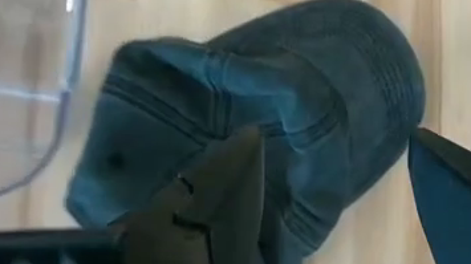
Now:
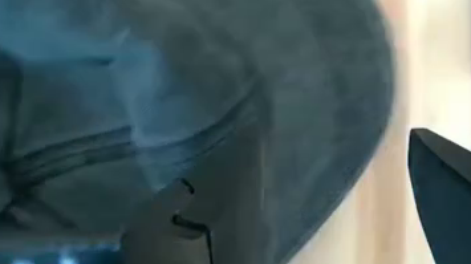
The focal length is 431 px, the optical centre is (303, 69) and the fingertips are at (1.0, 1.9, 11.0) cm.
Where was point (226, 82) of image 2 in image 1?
[322, 102]
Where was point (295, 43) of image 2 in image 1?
[359, 76]
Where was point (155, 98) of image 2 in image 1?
[292, 112]
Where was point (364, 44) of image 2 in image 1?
[402, 73]
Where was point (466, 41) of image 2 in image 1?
out of view
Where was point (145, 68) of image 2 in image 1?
[288, 99]
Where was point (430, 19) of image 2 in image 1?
[464, 41]
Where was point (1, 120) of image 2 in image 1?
[222, 118]
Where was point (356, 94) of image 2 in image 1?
[397, 102]
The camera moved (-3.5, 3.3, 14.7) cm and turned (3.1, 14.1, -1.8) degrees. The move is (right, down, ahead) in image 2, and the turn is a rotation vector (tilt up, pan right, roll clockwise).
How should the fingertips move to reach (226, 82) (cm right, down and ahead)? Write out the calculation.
Same point in image 1: (322, 102)
Lens distortion: small
Corrected for the turn = (322, 102) rotated by (-3.1, -14.1, 1.8) degrees = (213, 125)
Disparity in y = 125 - 82 = 43 px
Pixels from centre = 125 - 69 = 56 px
Depth = (focal length · move down - pixels from centre · move ahead) / disparity = (431 · 3.3 - 56 · 14.7) / 43 = (1422.3 - 823.2) / 43 = 599.1 / 43 = 13.9 cm
Right of the camera = (x - centre x) · depth / focal length = (226 - 303) · 13.9 / 431 = -2.5 cm
Down from the camera = (y - centre y) · depth / focal length = (82 - 69) · 13.9 / 431 = 0.4 cm
Offset = (right, down, depth) - fingertips = (-2.5, 0.4, 13.9) - (1.0, 1.9, 11.0) = (-3.5, -1.5, 2.9) cm
Would closing now pinch that exact spot? no
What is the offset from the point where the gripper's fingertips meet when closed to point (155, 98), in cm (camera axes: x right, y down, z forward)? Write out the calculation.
Same point in image 1: (292, 112)
Lens distortion: small
Corrected for the turn = (292, 112) rotated by (-3.1, -14.1, 1.8) degrees = (181, 136)
Disparity in y = 136 - 98 = 38 px
Pixels from centre = 136 - 69 = 67 px
Depth = (focal length · move down - pixels from centre · move ahead) / disparity = (431 · 3.3 - 67 · 14.7) / 38 = (1422.3 - 984.9) / 38 = 437.4 / 38 = 11.5 cm
Right of the camera = (x - centre x) · depth / focal length = (155 - 303) · 11.5 / 431 = -3.9 cm
Down from the camera = (y - centre y) · depth / focal length = (98 - 69) · 11.5 / 431 = 0.8 cm
Offset = (right, down, depth) - fingertips = (-3.9, 0.8, 11.5) - (1.0, 1.9, 11.0) = (-4.9, -1.1, 0.5) cm
Would closing now pinch that exact spot? maybe
